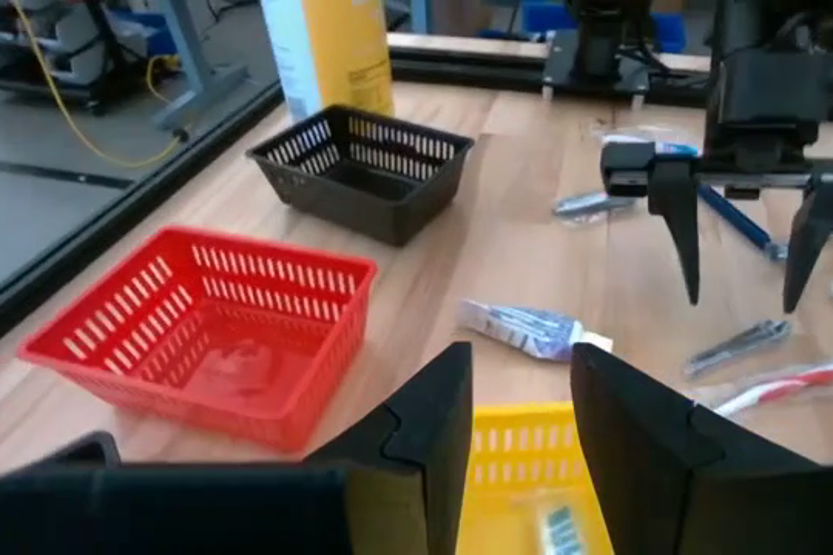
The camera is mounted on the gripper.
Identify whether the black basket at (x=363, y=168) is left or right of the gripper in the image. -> left
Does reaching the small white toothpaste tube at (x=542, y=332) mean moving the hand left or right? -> right
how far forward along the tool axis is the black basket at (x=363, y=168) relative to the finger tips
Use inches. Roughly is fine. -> 15
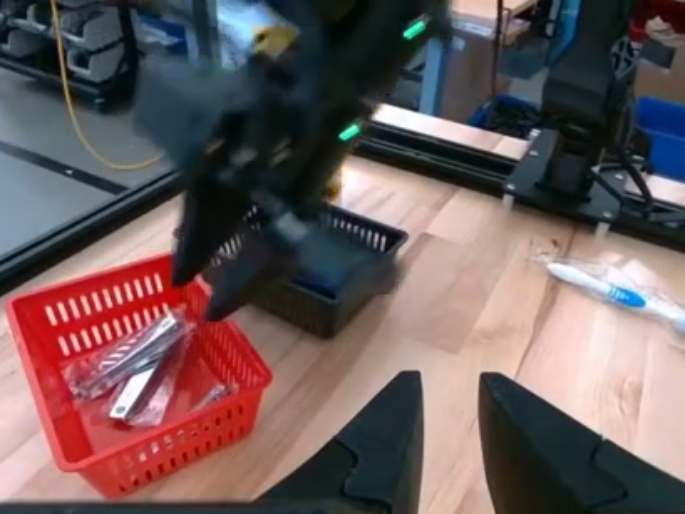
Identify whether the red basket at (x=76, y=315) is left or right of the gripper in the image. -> left
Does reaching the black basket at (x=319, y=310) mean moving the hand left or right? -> left
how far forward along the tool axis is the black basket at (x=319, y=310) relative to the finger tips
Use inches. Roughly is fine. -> 11
